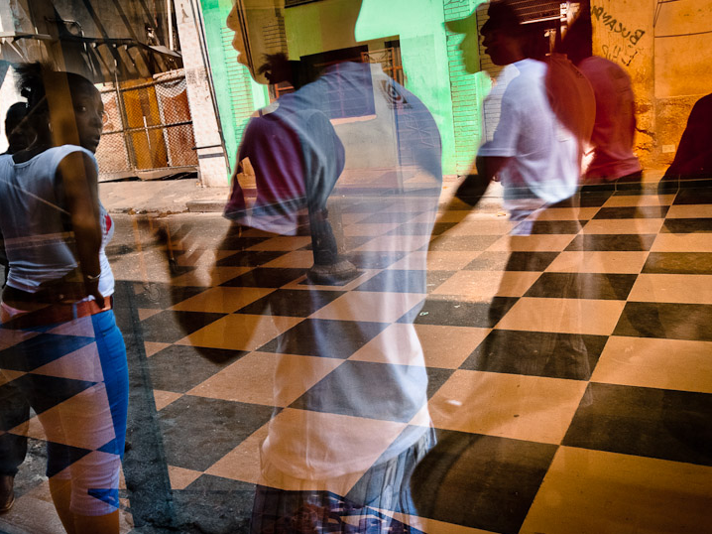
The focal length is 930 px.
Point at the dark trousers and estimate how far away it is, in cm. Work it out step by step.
Location: (2, 425)
Edges: (3, 475), (11, 383)
Span in the image = sqrt((11 - 3)^2 + (475 - 383)^2) = 92 px
True span ≈ 38.8 cm
Depth = focal length * true span / span in the image = 930 * 38.8 / 92 = 392.2 cm
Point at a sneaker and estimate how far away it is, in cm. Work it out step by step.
Location: (333, 273)
Edges: (306, 276), (358, 271)
Span in the image = sqrt((358 - 306)^2 + (276 - 271)^2) = 52 px
True span ≈ 23.6 cm
Depth = focal length * true span / span in the image = 930 * 23.6 / 52 = 422.1 cm
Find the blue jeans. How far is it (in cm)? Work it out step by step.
Location: (74, 401)
Edges: (53, 324), (106, 512)
Span in the image = sqrt((106 - 53)^2 + (512 - 324)^2) = 195 px
True span ≈ 67.8 cm
Depth = focal length * true span / span in the image = 930 * 67.8 / 195 = 323.4 cm
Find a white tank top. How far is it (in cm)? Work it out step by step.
Location: (38, 220)
Edges: (8, 155), (105, 296)
Span in the image = sqrt((105 - 8)^2 + (296 - 155)^2) = 171 px
True span ≈ 56.6 cm
Depth = focal length * true span / span in the image = 930 * 56.6 / 171 = 307.8 cm
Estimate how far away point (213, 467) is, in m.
3.973
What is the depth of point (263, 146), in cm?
286.7
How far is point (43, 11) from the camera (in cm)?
276.9
